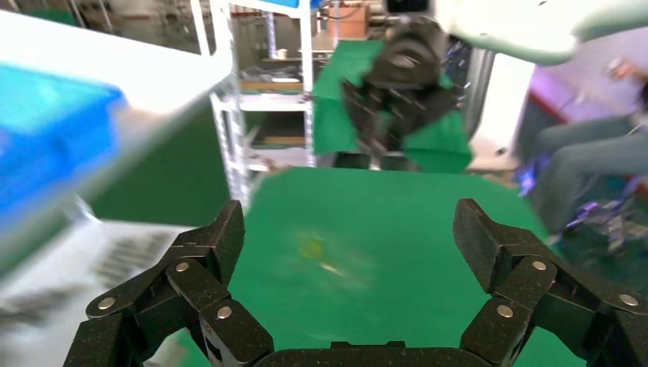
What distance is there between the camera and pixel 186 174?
2316mm

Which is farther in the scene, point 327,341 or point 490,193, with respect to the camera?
point 490,193

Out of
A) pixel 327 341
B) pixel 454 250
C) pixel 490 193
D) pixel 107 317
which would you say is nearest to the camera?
pixel 107 317

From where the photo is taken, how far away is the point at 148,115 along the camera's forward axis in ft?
1.687

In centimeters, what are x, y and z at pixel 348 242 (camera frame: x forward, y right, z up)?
(61.9, 4.3, -10.2)

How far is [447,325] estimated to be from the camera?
467 mm

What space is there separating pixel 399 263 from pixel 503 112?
1494 millimetres

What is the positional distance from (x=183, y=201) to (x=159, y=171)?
1.588 ft

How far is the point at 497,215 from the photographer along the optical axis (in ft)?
2.156

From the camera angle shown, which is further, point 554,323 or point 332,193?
point 332,193

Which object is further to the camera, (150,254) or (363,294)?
(150,254)

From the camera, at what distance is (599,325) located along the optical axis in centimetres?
9.3

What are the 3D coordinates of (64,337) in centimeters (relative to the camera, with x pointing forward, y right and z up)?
(59.8, -47.2, -27.2)

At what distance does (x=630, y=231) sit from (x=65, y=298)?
230.4cm

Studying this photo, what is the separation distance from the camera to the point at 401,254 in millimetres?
587

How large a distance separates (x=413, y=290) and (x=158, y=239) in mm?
618

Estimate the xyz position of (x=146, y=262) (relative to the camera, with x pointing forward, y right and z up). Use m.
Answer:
(0.737, -0.398, -0.167)

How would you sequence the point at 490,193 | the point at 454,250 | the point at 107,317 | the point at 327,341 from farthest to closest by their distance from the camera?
1. the point at 490,193
2. the point at 454,250
3. the point at 327,341
4. the point at 107,317

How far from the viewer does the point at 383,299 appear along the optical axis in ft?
1.675

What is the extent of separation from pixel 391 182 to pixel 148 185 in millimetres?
1974

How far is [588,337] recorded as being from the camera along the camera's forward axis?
9.8 cm

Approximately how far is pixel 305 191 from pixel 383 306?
341mm

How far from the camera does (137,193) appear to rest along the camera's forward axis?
2139 mm
